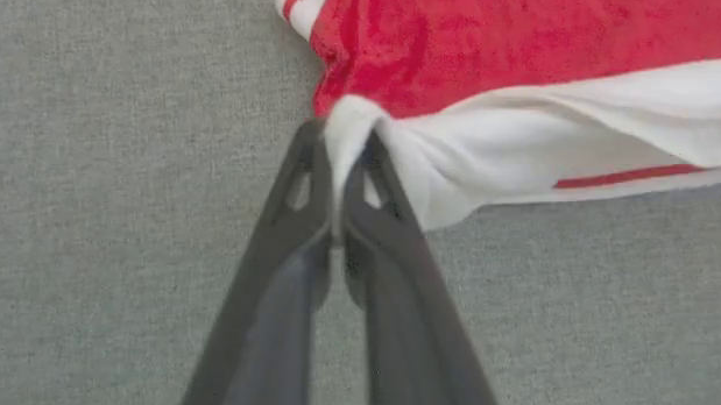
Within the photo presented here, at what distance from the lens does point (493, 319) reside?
0.683ft

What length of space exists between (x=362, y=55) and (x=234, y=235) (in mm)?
79

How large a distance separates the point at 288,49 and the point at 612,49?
4.88 inches

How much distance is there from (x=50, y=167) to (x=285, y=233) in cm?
14.7

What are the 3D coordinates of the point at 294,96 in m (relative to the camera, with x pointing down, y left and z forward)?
(-0.039, 0.024, 0.204)

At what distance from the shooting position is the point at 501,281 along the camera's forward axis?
209 millimetres

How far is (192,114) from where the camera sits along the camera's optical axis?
19.9cm

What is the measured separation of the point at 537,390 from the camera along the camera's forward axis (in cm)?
21.1

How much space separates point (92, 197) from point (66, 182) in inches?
0.42

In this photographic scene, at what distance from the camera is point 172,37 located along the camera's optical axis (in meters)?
0.20

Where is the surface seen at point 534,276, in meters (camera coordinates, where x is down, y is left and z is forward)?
(0.025, -0.060, 0.211)

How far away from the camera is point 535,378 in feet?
0.69

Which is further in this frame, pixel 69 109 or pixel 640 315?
pixel 640 315

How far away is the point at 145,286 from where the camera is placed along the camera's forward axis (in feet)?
0.63

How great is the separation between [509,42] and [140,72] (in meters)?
0.14

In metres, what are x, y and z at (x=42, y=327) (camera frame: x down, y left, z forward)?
(0.041, 0.104, 0.186)

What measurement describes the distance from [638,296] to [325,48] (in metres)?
0.14

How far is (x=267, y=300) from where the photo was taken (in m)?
0.07

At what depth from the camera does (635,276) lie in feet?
0.71
